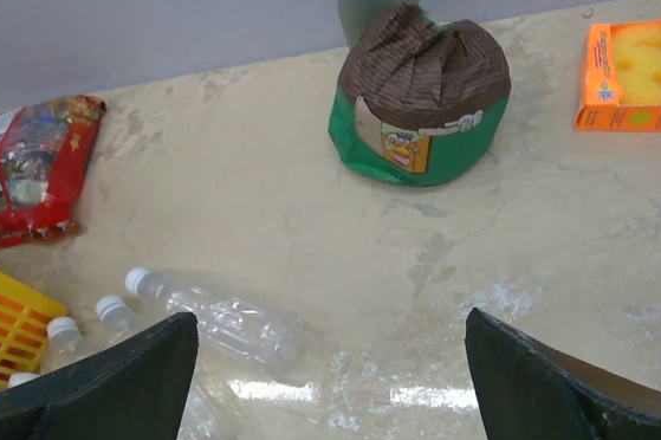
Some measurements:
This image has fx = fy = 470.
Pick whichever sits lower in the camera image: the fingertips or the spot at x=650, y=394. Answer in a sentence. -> The spot at x=650, y=394 is lower in the camera image.
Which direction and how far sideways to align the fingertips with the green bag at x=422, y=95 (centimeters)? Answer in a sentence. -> The side-to-side move that centers the gripper on the green bag is 7.7 cm to the right.
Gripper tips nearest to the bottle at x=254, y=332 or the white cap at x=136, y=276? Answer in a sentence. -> Comparing the bottle at x=254, y=332 with the white cap at x=136, y=276, the fingertips are nearer to the bottle.
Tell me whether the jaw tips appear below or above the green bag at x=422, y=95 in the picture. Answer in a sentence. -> The jaw tips appear below the green bag at x=422, y=95 in the picture.
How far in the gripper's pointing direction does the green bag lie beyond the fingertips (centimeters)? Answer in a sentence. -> The approach depth from the fingertips to the green bag is about 28.2 cm.
